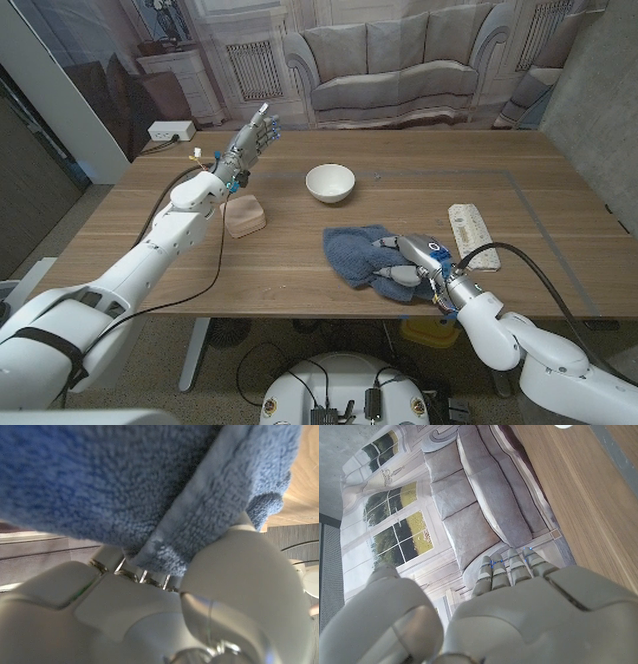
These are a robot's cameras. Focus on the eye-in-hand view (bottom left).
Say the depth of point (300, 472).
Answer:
Maybe 16.7 cm.
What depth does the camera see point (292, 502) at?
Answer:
28.9 cm.
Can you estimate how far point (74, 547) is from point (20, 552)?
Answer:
Looks like 16.9 cm.
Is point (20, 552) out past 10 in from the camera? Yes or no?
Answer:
Yes.
